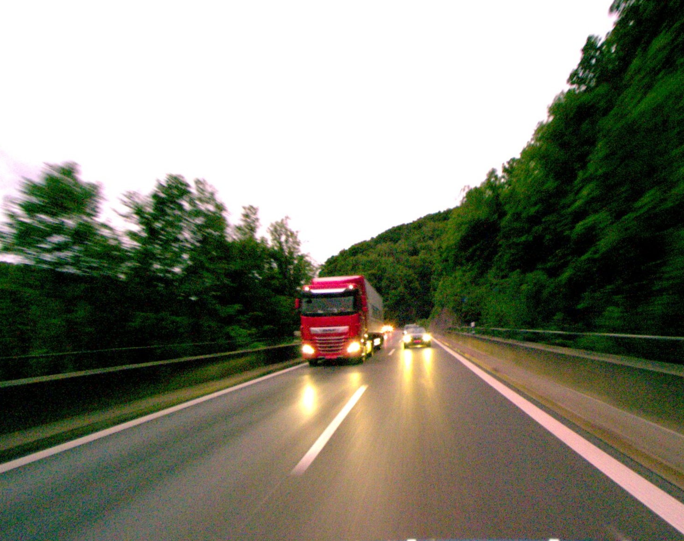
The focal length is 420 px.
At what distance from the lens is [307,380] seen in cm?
1347

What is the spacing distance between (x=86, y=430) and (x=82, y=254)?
128 feet

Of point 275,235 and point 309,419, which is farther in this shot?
point 275,235

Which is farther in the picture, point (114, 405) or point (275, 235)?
point (275, 235)

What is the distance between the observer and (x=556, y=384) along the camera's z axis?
809cm

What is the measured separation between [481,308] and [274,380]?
98.5 feet

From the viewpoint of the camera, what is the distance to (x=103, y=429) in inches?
296

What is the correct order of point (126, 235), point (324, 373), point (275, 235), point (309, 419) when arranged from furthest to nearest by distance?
point (275, 235) → point (126, 235) → point (324, 373) → point (309, 419)

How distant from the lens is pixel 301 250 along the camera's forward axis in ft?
240

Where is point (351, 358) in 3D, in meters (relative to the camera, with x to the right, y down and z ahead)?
(0.46, 3.62, 17.19)

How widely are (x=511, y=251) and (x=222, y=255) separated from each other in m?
33.2

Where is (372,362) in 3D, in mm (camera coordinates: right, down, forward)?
(1469, 4145, 18643)

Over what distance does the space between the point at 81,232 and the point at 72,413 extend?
128ft

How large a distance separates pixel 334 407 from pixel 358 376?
500 cm

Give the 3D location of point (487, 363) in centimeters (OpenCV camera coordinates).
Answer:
(501, 316, 1356)

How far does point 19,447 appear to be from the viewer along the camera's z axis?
653 cm

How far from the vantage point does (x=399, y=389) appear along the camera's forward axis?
10.6 meters

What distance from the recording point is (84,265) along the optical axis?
49.4 metres

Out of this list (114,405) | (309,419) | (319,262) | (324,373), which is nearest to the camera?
(309,419)

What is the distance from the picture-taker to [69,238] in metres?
42.7

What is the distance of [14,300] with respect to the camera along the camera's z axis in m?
49.2

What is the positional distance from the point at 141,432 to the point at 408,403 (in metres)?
4.88

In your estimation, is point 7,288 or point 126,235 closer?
point 7,288
